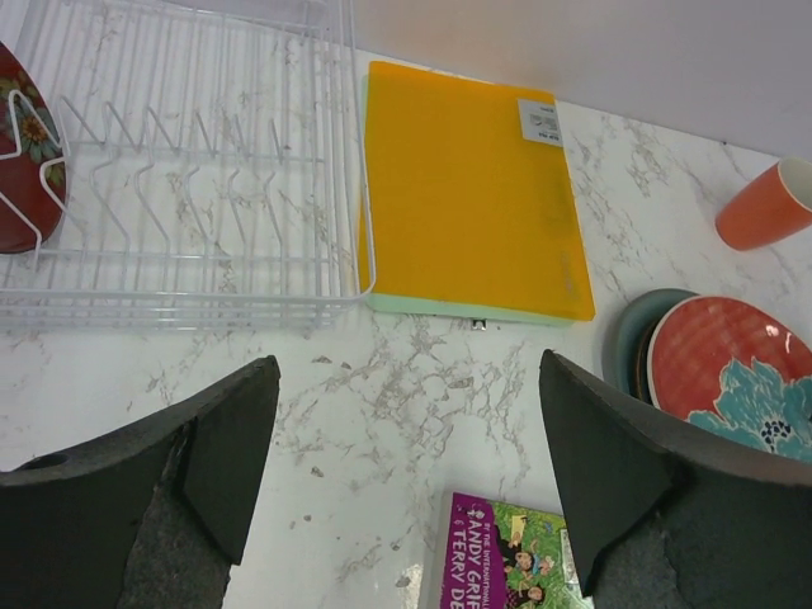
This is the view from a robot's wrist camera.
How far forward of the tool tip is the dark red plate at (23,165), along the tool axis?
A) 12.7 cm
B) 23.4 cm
B) 23.4 cm
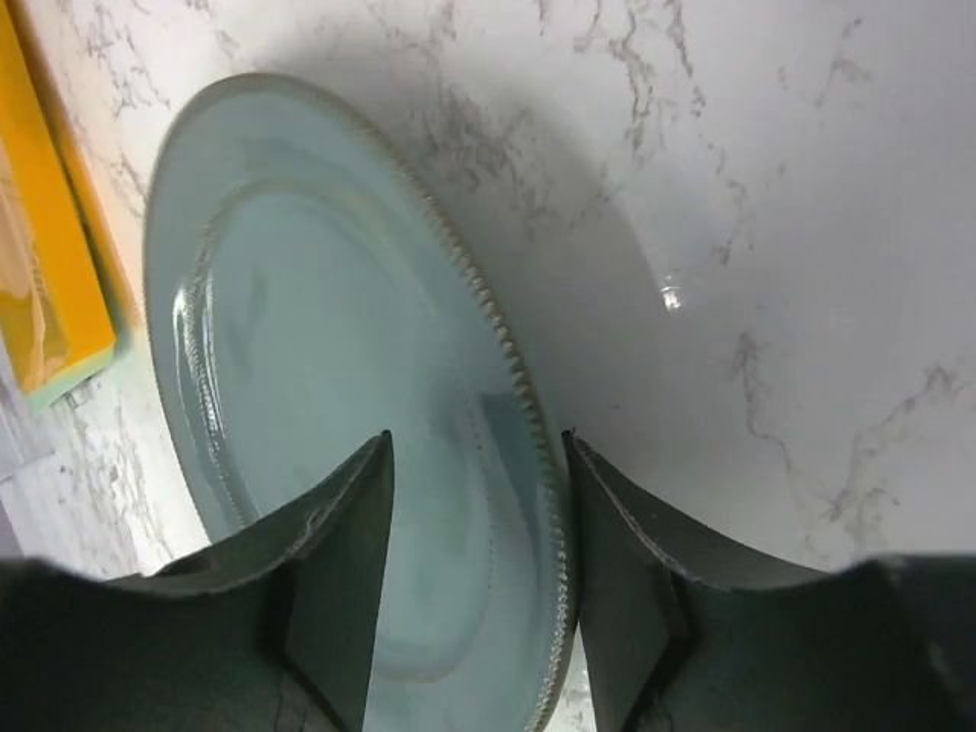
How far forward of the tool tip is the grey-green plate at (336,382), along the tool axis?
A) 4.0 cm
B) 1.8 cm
A) 4.0 cm
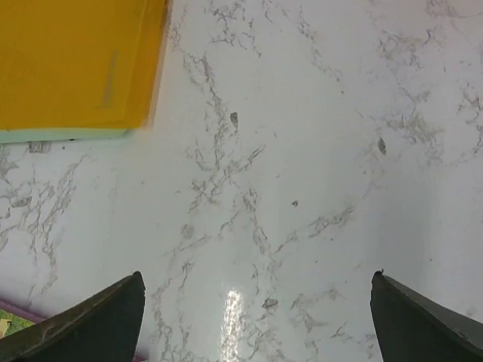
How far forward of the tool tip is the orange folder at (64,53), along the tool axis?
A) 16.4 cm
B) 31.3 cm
B) 31.3 cm
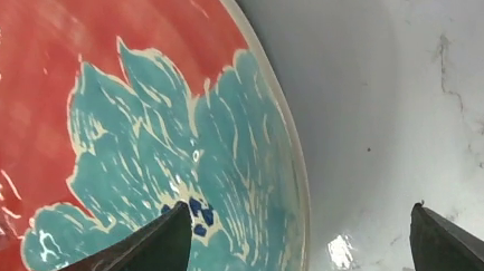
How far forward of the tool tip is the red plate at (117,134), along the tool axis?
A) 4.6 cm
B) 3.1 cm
A) 4.6 cm
